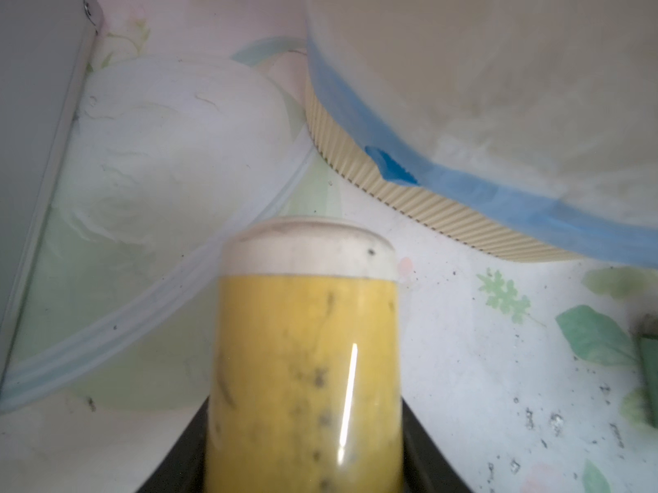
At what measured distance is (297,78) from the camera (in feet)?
0.598

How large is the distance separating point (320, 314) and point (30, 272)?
170 millimetres

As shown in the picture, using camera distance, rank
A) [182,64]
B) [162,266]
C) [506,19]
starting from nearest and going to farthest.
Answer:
[506,19]
[162,266]
[182,64]

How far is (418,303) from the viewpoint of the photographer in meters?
0.170

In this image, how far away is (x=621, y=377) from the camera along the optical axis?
0.186 metres

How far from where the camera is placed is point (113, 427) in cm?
13.1

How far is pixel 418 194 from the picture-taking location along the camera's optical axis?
0.490ft

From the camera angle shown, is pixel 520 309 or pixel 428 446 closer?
pixel 428 446

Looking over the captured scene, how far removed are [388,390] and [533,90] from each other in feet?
0.227

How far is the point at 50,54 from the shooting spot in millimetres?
130

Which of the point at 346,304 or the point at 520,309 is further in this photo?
the point at 520,309

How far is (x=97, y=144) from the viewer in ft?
0.497

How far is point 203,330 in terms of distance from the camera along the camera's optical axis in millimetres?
146

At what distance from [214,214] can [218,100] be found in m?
0.071

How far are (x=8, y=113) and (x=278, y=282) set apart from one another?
156mm

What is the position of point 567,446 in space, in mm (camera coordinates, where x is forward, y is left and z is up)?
(172, -133, -105)

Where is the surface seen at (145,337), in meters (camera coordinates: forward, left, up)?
(0.140, 0.097, -0.045)

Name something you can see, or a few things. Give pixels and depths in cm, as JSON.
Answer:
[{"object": "yellow pencil sharpener", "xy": [303, 342], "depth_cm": 6.1}]
